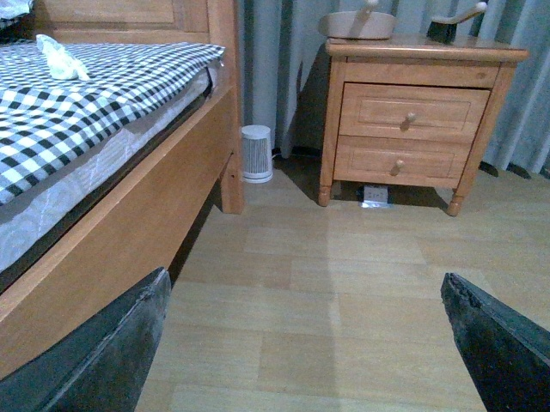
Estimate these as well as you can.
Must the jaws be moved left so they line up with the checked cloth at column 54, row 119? yes
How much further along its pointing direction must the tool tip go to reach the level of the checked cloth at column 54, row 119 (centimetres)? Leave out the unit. 23.9
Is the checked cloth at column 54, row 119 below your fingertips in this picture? no
